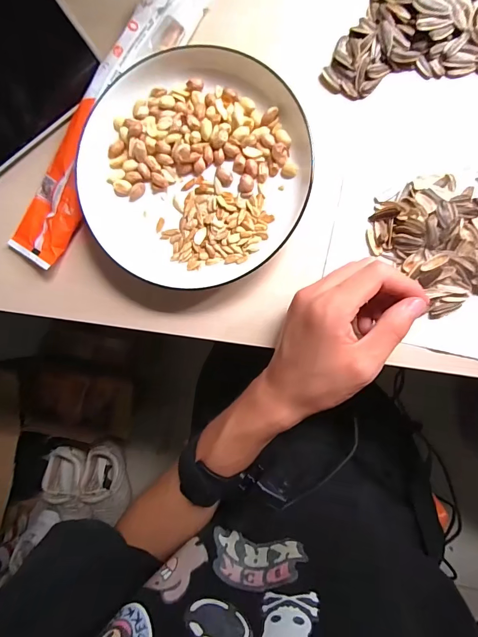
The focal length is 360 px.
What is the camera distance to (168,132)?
294 millimetres

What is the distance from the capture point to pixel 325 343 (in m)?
0.230

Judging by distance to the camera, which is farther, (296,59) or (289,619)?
(296,59)

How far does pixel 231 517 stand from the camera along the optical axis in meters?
0.341

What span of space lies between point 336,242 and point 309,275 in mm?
34

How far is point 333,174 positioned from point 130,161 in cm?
16.9

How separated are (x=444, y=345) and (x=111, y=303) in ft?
0.927

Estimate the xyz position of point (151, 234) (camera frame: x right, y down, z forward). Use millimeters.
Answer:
(-74, -71, 304)

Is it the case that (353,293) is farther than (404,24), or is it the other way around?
(404,24)

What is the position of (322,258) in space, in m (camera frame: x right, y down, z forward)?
(0.069, -0.049, 0.295)

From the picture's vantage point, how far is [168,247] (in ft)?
0.998

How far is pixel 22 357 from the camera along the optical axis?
34.90 inches

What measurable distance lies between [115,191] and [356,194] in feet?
0.657

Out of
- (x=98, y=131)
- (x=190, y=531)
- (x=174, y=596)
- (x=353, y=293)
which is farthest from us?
(x=190, y=531)

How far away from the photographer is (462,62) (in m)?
0.277

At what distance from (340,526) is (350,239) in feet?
1.052

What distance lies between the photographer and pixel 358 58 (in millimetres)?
282

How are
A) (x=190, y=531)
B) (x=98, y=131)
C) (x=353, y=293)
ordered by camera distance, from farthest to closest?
1. (x=190, y=531)
2. (x=98, y=131)
3. (x=353, y=293)

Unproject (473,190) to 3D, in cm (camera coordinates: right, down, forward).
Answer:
(18.0, -9.9, 27.7)

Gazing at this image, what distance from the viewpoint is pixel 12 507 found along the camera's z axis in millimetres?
945

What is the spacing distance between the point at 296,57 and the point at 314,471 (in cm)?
42.4

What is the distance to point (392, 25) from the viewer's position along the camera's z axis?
27.5 centimetres

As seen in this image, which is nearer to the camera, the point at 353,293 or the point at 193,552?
the point at 353,293
